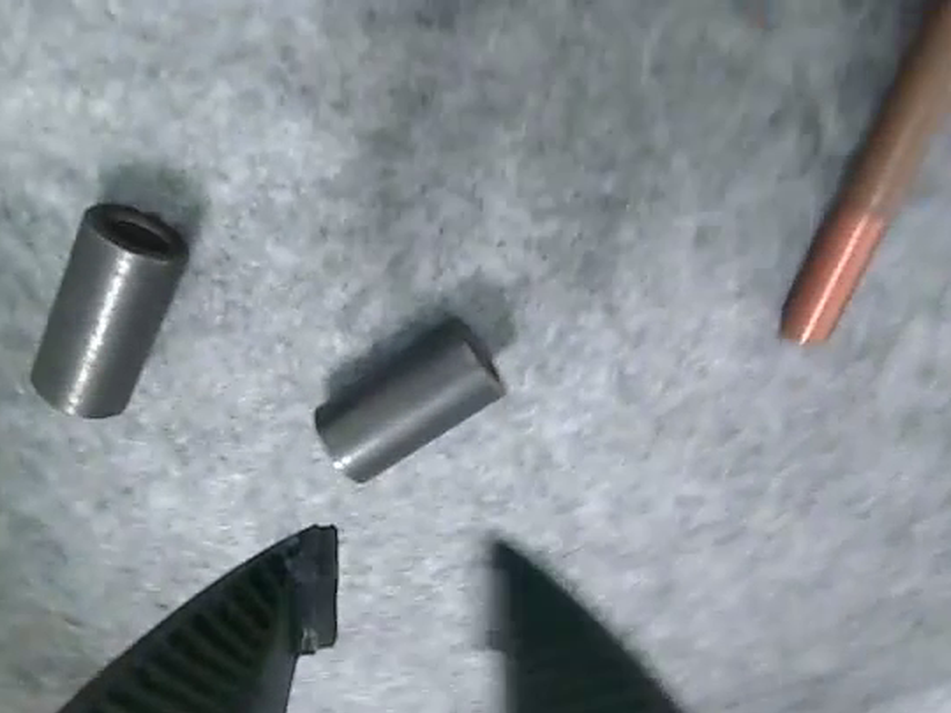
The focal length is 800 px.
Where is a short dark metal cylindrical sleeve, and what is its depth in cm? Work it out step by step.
Pixel: (408, 397)
Edges: (327, 450), (486, 350)
Size in pixels = sqrt((486 - 327)^2 + (450 - 350)^2) = 188 px
True size: about 3.8 cm
Distance from the camera = focal length * true size / size in pixels = 800 * 3.8 / 188 = 16.2 cm
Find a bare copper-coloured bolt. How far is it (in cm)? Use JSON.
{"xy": [863, 196], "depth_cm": 14.2}
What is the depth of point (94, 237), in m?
0.129
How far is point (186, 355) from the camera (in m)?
0.156
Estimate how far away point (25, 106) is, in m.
0.130
